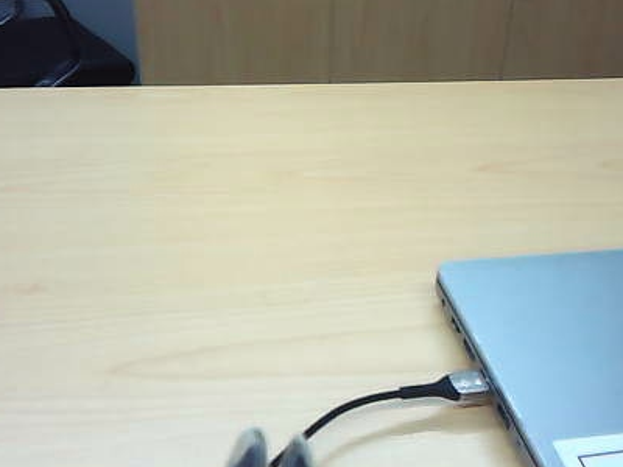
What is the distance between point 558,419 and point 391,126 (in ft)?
1.235

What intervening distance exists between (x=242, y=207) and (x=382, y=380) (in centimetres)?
19.0

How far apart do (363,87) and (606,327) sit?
16.84 inches

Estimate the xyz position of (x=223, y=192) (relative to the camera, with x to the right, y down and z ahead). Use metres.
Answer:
(-0.064, -0.030, 0.513)

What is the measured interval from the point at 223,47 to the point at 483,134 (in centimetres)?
137.2

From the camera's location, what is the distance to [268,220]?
478 millimetres

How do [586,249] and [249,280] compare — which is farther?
[586,249]

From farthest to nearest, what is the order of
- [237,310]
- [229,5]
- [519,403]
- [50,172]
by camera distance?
[229,5], [50,172], [237,310], [519,403]

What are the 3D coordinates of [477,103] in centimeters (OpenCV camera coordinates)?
(16.5, -12.9, 68.9)

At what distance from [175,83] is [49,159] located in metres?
1.400

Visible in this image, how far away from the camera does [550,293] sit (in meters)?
0.373

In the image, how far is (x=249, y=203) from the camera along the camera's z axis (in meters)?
0.500

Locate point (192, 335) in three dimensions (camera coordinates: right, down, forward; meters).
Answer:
(-0.061, 0.053, 0.374)

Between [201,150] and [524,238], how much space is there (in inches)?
10.47

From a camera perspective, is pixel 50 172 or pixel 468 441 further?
pixel 50 172

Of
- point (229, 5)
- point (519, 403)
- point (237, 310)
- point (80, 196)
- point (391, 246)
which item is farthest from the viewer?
point (229, 5)

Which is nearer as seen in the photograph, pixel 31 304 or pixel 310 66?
pixel 31 304

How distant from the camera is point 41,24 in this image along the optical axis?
212.3cm

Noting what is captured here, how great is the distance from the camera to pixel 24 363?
1.164 feet

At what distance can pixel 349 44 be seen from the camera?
6.283 ft

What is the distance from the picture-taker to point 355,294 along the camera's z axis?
0.406m

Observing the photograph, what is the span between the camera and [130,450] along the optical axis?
1.012ft

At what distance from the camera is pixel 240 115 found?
64.4cm
